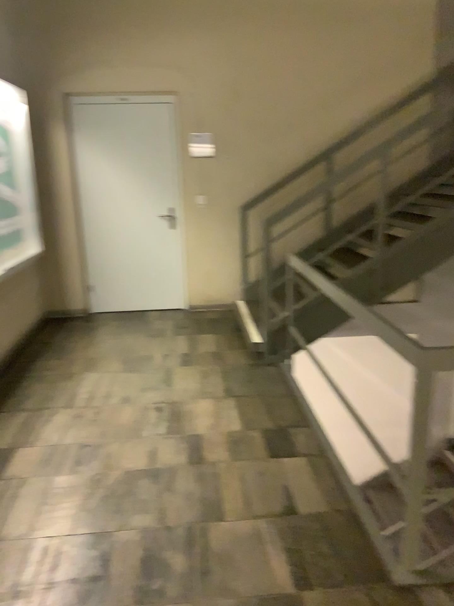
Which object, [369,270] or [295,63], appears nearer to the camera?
[369,270]

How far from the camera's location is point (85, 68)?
4.79 m

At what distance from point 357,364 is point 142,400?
1469 mm

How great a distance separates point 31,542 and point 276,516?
105cm

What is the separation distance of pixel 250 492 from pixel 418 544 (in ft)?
2.58

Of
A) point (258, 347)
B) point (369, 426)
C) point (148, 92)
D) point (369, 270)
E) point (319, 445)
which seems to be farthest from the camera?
point (148, 92)

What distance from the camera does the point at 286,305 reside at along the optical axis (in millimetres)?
4574

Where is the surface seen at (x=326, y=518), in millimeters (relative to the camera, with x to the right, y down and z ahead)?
(436, 964, 2191)

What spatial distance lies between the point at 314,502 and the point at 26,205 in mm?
3274

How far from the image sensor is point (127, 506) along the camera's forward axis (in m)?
2.31

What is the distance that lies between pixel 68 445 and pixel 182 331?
81.4 inches

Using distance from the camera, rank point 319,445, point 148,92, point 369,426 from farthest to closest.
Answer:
point 148,92, point 319,445, point 369,426

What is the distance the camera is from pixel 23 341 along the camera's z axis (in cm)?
430

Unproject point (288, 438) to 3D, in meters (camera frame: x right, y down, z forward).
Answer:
(0.35, 0.80, 2.87)

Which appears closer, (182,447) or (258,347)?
(182,447)

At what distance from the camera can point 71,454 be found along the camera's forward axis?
9.01 feet

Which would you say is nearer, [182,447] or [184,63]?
[182,447]

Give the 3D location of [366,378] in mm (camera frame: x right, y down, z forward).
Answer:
(719, 421, 2580)

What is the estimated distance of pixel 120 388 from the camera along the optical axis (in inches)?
141

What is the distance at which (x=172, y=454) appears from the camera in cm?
273

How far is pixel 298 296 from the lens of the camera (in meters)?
4.70

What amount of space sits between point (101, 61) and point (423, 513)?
15.2 ft

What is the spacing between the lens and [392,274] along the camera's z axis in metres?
3.81
